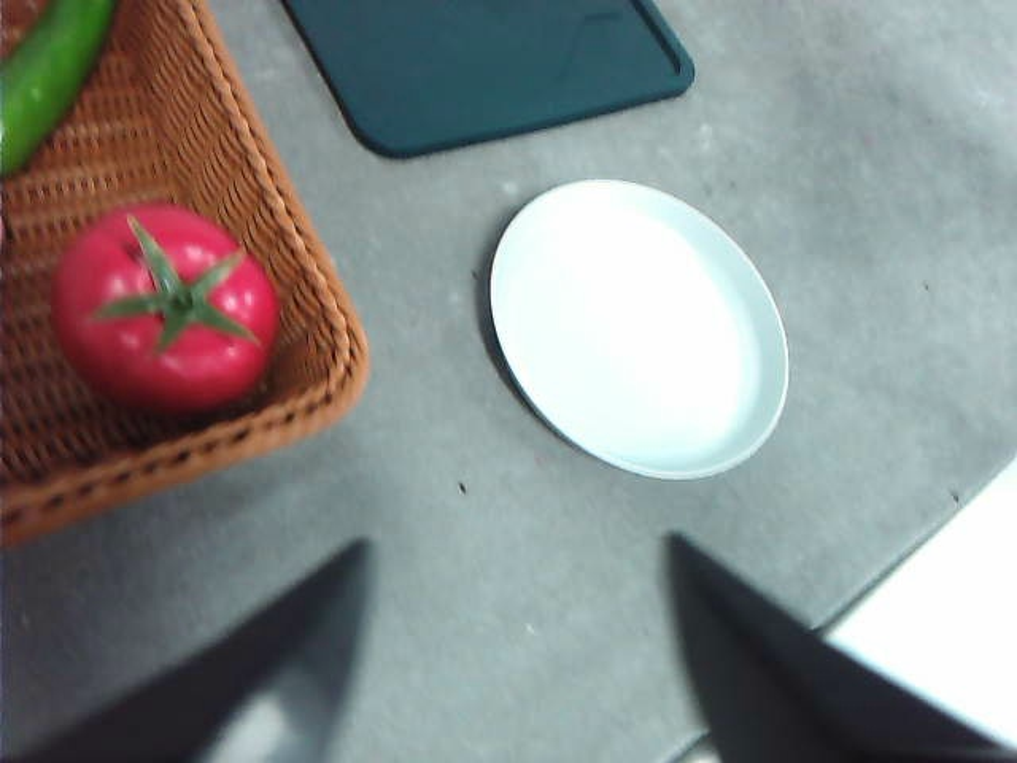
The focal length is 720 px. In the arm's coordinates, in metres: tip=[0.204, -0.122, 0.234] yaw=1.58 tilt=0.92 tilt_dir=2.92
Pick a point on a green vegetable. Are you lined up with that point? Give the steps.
Green vegetable: at (48, 72)
Going straight down, the gripper lands at: (380, 703)
Gap right in the picture ≈ -0.179 m
Gap up in the picture ≈ 0.247 m
Picture right, in the arm's axes = (cos(yaw), sin(yaw)) = (cos(1.58), sin(1.58)) = (-0.009, 1.000)
Picture up, in the arm's axes = (-sin(yaw), cos(yaw)) = (-1.000, -0.009)
Move = gap right * picture right + gap up * picture up = -0.179 * (-0.009, 1.000) + 0.247 * (-1.000, -0.009) = (-0.245, -0.181) m
New position = tip + move = (0.204, -0.122) + (-0.245, -0.181) = (-0.041, -0.303) m
Distance to move = sqrt((-0.245)^2 + (-0.181)^2) = 0.305 m
Lined up (within 0.02 m)? 0.305 >= 0.02, so no
